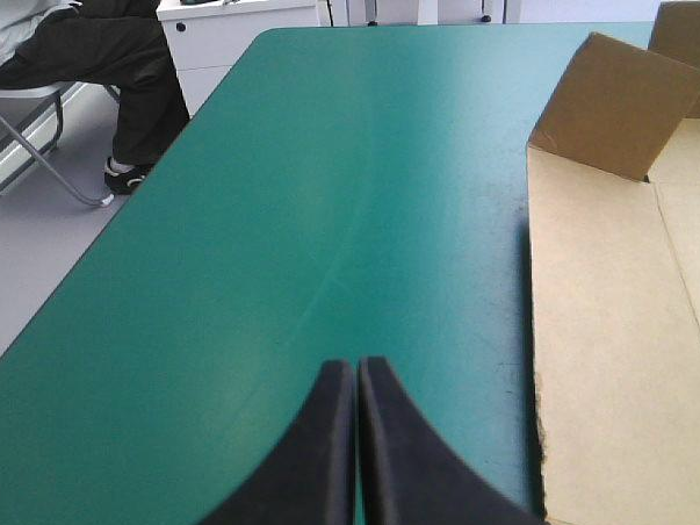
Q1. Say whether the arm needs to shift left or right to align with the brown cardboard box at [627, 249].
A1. right

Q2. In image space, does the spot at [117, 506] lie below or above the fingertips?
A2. below

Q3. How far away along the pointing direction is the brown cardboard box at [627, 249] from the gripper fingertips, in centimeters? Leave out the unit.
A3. 24.5

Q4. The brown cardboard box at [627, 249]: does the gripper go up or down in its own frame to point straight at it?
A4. down

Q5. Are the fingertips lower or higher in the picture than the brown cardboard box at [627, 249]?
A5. lower

